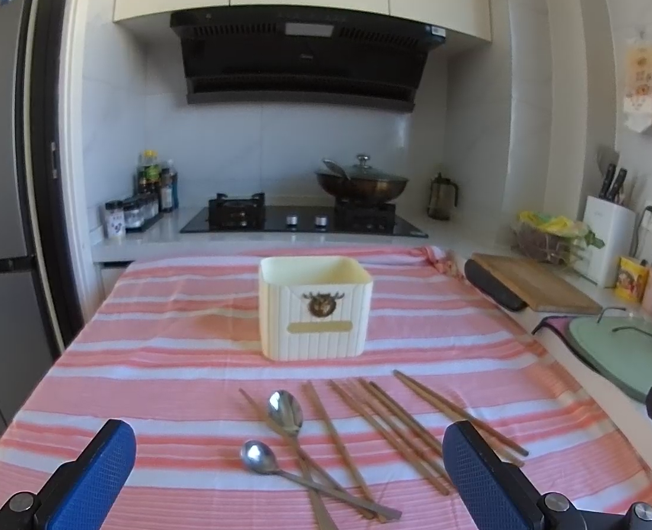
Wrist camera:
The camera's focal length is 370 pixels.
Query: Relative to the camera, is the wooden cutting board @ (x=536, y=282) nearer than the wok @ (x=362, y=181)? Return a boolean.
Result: true
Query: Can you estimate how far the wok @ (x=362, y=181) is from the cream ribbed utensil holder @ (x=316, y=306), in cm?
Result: about 70.0 centimeters
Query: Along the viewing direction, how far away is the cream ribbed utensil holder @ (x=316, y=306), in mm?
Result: about 511 millimeters
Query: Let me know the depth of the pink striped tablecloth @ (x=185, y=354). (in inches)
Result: about 20.6 inches
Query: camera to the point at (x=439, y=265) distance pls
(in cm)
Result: about 98.5 centimeters
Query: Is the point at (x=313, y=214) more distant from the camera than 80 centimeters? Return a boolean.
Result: true
